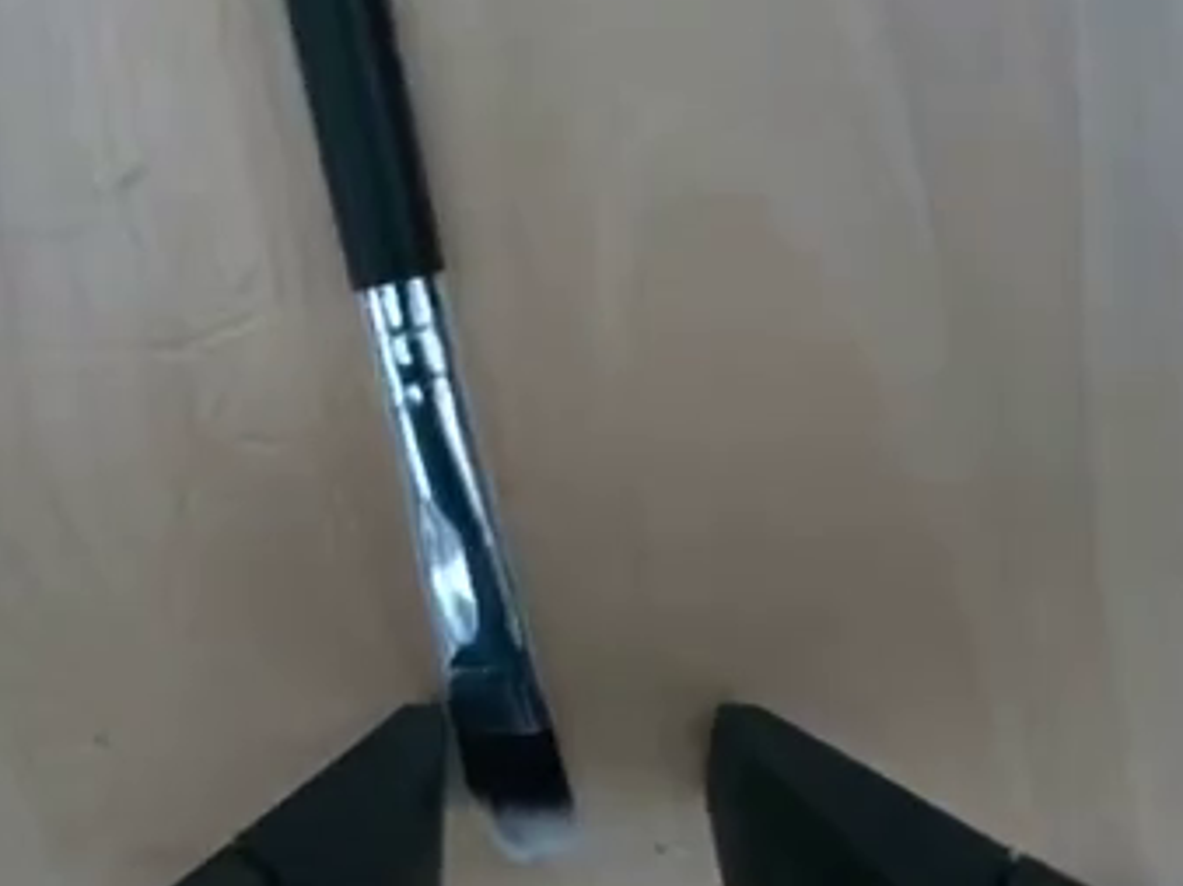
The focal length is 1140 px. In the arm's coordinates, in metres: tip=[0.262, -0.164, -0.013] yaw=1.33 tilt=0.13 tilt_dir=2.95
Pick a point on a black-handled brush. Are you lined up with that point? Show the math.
Black-handled brush: at (355, 131)
Spot straight below the gripper: (545, 756)
Offset right in the image ≈ -0.016 m
Offset up in the image ≈ 0.055 m
Image right, in the arm's axes = (cos(yaw), sin(yaw)) = (cos(1.33), sin(1.33)) = (0.238, 0.971)
Image up, in the arm's axes = (-sin(yaw), cos(yaw)) = (-0.971, 0.238)
Move = offset right × image right + offset up × image up = -0.016 × (0.238, 0.971) + 0.055 × (-0.971, 0.238) = (-0.057, -0.002) m
Goal = tip + move = (0.262, -0.164) + (-0.057, -0.002) = (0.205, -0.166) m
Length of the move = √((-0.057)² + (-0.002)²) = 0.057 m
Lined up (within 0.02 m)? 0.057 ≥ 0.02, so no
